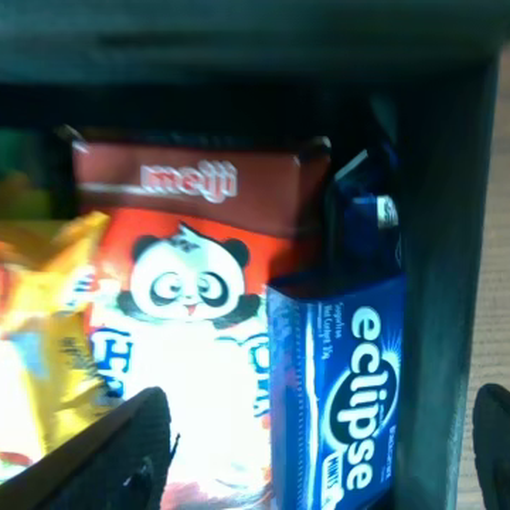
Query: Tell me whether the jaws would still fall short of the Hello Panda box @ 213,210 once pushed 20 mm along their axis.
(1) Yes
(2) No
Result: (1)
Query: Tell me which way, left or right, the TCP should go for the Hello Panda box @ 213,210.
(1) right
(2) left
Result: (2)
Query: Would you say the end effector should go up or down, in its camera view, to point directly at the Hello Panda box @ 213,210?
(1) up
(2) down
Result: (1)
